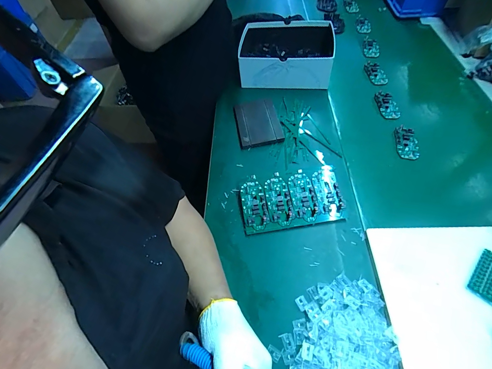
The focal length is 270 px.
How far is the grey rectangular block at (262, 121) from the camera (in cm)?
62.1
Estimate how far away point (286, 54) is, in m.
0.65
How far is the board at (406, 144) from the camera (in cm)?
60.1
